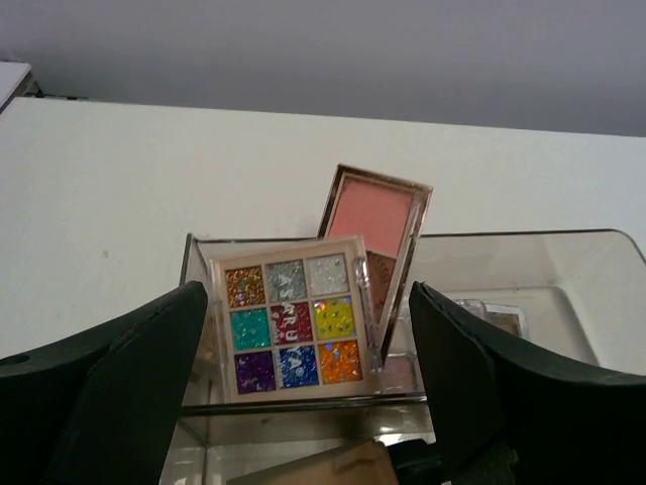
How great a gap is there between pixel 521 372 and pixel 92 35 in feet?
1.372

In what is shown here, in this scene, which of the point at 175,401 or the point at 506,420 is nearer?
the point at 506,420

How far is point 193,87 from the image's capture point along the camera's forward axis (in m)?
0.379

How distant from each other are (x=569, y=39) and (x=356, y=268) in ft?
1.012

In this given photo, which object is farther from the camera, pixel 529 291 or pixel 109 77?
pixel 109 77

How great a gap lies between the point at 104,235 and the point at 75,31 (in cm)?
20.9

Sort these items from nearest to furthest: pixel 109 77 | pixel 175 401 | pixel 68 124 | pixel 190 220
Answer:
pixel 175 401, pixel 190 220, pixel 68 124, pixel 109 77

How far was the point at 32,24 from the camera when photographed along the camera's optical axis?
338 mm

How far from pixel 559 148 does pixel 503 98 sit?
75mm

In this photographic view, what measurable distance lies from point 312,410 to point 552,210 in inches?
9.61

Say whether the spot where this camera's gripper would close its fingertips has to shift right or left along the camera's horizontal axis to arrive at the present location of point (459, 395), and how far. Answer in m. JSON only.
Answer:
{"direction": "right", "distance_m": 0.040}

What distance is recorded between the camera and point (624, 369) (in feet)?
0.726

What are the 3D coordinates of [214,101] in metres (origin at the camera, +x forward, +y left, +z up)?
(0.389, 0.108, 0.145)

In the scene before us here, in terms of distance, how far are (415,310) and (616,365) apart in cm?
16.5

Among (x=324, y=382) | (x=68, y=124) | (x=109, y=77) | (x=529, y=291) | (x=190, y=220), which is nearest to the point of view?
(x=324, y=382)

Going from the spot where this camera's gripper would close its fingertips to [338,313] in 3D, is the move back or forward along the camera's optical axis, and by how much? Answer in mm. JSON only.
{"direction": "forward", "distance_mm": 24}

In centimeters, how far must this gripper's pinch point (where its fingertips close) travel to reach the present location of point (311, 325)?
2.9

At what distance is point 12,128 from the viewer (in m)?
0.316

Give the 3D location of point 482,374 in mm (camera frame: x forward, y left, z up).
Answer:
(82, -33, -26)

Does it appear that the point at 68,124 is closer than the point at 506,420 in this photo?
No

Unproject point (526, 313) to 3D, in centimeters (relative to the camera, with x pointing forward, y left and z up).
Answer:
(24.3, -12.6, -4.0)

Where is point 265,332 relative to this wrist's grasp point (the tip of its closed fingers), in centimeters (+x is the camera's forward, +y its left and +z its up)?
(2.5, 1.9, -2.1)

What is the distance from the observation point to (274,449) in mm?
194

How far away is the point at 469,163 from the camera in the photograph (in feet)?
1.058

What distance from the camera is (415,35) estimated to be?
33.2 cm

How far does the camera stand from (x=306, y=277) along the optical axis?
176 millimetres

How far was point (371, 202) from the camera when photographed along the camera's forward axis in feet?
0.620
